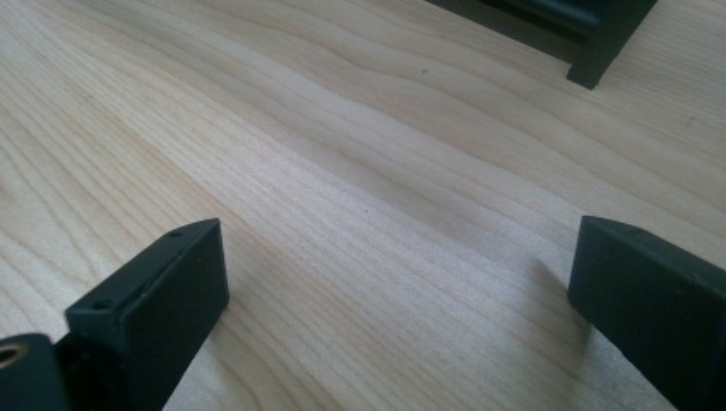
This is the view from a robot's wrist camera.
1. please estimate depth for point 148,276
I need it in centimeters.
6.6
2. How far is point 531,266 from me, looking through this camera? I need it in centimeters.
12.7
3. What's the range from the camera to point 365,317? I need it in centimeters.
12.1
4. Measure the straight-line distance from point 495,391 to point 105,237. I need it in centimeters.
14.3
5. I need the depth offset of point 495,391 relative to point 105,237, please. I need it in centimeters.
-2.4
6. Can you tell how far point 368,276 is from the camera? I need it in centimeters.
12.7
